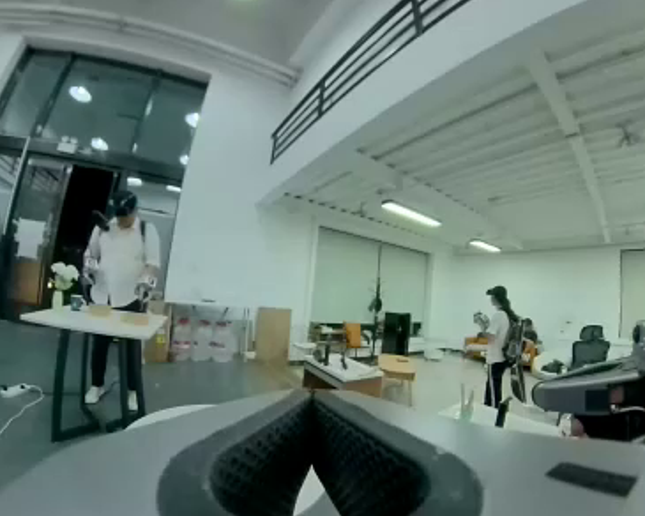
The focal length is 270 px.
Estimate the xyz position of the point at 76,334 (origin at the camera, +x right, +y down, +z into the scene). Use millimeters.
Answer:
(-3255, 1032, 2665)

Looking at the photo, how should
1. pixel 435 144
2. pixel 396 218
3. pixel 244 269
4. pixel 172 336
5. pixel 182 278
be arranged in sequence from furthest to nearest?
pixel 396 218, pixel 244 269, pixel 182 278, pixel 172 336, pixel 435 144

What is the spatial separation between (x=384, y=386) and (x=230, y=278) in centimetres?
273.1

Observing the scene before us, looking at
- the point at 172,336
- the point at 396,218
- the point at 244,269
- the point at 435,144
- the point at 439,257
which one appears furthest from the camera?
the point at 439,257

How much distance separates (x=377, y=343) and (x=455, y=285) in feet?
9.001

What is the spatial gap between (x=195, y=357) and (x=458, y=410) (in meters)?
2.948

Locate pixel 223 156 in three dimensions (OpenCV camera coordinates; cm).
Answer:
(-153.8, -160.4, 386.0)

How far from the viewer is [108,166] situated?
3089 mm

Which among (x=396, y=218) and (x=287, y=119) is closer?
(x=287, y=119)

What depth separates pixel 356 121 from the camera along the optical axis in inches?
80.45

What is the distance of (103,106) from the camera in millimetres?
3068

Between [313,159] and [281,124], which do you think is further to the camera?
[281,124]

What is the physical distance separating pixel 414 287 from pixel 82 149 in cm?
691.9

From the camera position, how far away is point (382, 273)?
5.652 meters

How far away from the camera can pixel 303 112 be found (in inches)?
138.13

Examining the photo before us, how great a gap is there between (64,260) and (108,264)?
92.17 inches

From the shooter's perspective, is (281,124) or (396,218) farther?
(396,218)

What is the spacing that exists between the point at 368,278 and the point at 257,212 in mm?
2645

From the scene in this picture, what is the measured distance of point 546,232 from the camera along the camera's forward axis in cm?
440.3

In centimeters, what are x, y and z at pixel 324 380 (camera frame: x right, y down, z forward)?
(2.2, 104.4, 214.1)

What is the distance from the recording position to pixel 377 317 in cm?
529.2

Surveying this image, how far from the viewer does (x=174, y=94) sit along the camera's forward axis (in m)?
3.698

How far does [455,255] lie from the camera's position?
667.7 cm
